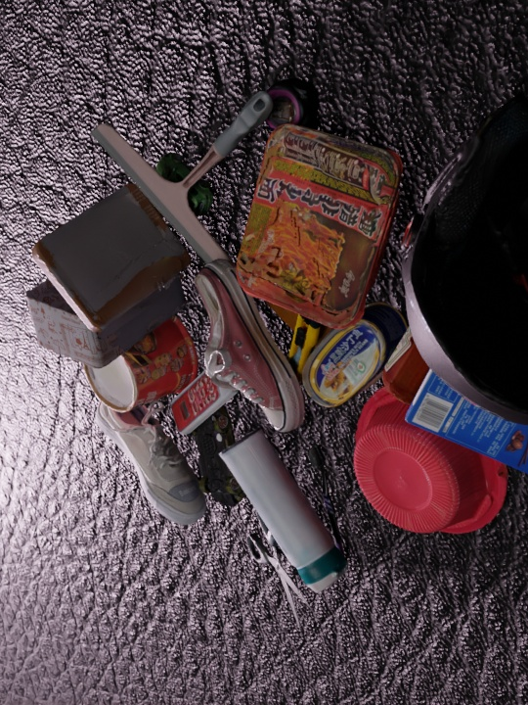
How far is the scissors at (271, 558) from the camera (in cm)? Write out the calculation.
Opposite edges: (247, 538), (300, 618)
True span across the view ≈ 13.2 cm
Span in pixels = √((300 - 247)² + (618 - 538)²) = 96 px
Focal length ≈ 900 px
Depth = focal length × true span / span in pixels = 900 × 13.2 / 96 = 123.8 cm
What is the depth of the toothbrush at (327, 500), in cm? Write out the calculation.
Opposite edges: (313, 443), (341, 551)
True span across the view ≈ 14.6 cm
Span in pixels = √((341 - 313)² + (551 - 443)²) = 112 px
Depth = focal length × true span / span in pixels = 900 × 14.6 / 112 = 117.3 cm
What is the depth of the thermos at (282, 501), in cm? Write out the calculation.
Opposite edges: (239, 441), (332, 583)
True span across the view ≈ 22.4 cm
Span in pixels = √((332 - 239)² + (583 - 441)²) = 170 px
Depth = focal length × true span / span in pixels = 900 × 22.4 / 170 = 118.6 cm
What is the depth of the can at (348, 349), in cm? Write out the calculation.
Opposite edges: (306, 391), (403, 318)
True span across the view ≈ 13.7 cm
Span in pixels = √((403 - 306)² + (391 - 318)²) = 121 px
Depth = focal length × true span / span in pixels = 900 × 13.7 / 121 = 101.9 cm
